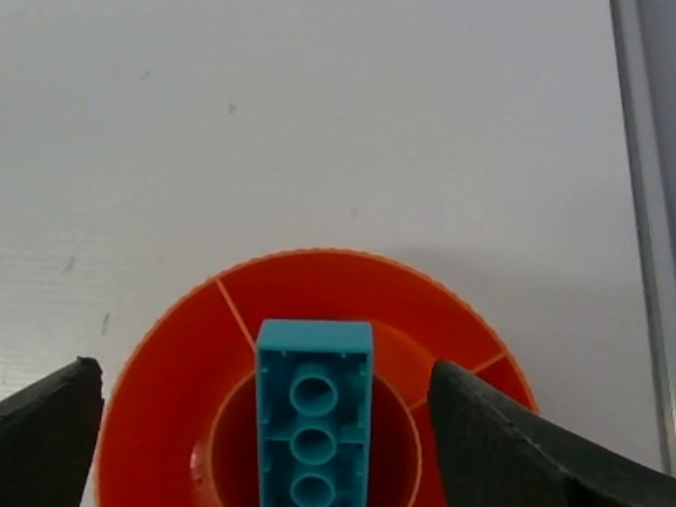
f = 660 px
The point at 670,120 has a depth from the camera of 381 millimeters.
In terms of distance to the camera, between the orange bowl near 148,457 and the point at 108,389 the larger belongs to the point at 108,389.
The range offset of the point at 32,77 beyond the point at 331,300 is 103 millimeters.
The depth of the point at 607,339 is 324 millimeters.
